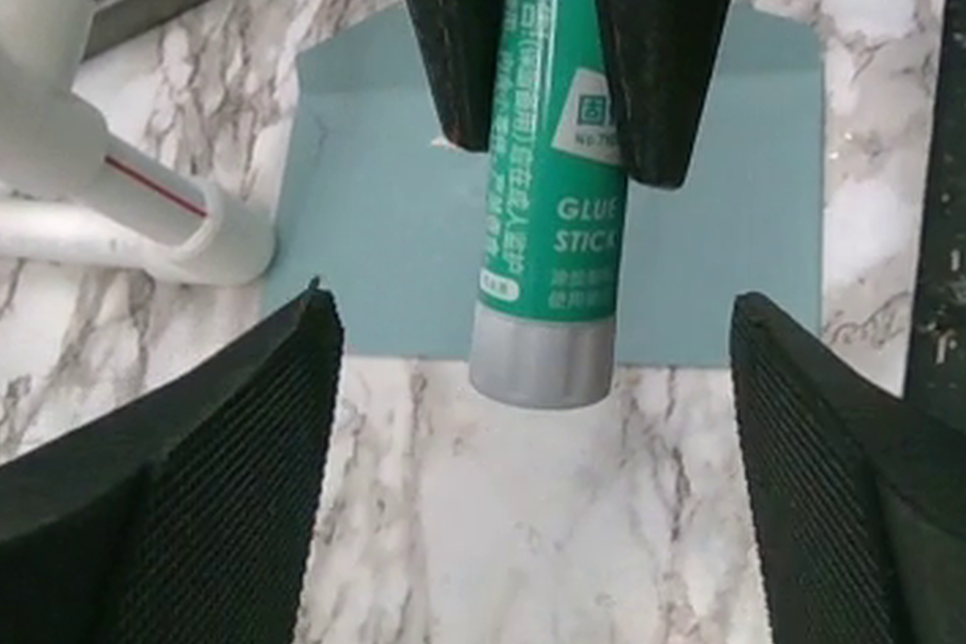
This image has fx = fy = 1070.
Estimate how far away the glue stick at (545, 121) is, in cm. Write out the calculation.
True size ≈ 1.6 cm
Endpoints: (493, 118), (616, 127)
Size in pixels = √((616 - 493)² + (127 - 118)²) = 123 px
Distance from the camera = focal length × true size / size in pixels = 1070 × 1.6 / 123 = 13.9 cm
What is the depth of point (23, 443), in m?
0.437
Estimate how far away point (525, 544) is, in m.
0.367
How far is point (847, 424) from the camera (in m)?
0.098
